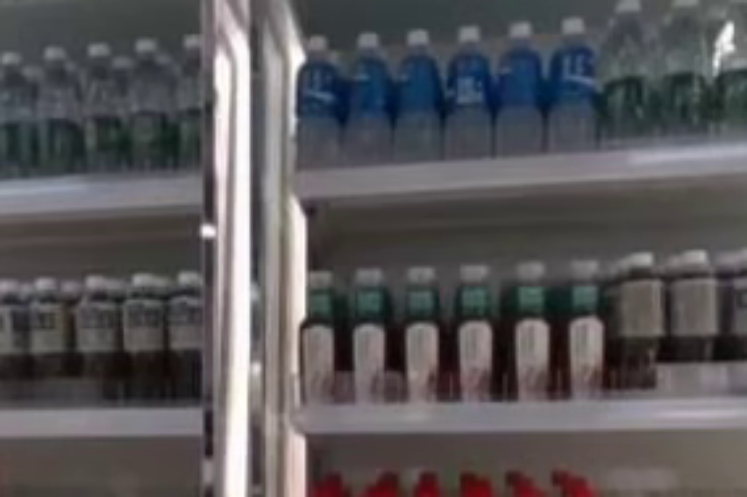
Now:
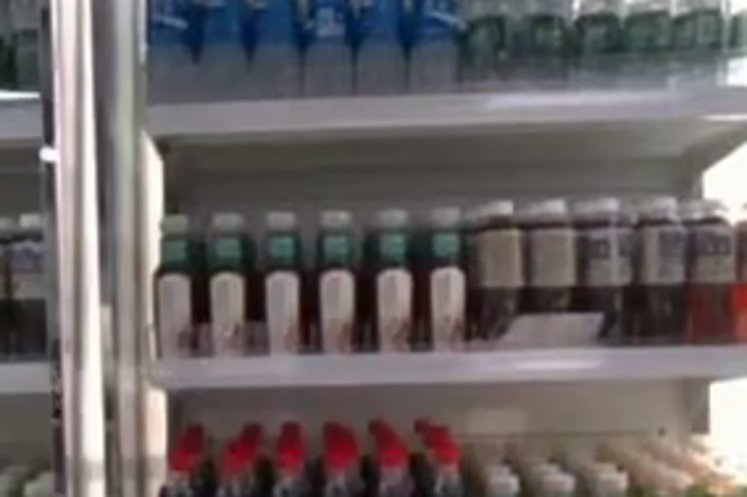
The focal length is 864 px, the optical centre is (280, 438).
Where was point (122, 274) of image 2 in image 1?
[269, 325]
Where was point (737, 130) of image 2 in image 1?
out of view
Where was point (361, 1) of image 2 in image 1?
[500, 69]
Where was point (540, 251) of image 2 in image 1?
[681, 300]
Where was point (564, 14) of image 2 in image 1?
[703, 72]
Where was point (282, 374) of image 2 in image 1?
[420, 421]
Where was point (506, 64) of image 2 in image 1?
[644, 121]
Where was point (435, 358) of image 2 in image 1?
[573, 407]
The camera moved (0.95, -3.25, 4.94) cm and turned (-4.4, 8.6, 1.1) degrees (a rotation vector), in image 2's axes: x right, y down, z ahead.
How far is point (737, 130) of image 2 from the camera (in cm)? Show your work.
Match in image 1: out of view, so can't triangulate
Depth ~ 122.1 cm
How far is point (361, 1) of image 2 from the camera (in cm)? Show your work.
Match in image 1: (500, 69)
Lens distortion: small
Corrected for the turn = (500, 69) rotated by (4.4, -8.6, -1.1) degrees = (364, -4)
Disparity in y = -4 - 1 = -5 px, too small to triangulate
Depth ~ 116.2 cm
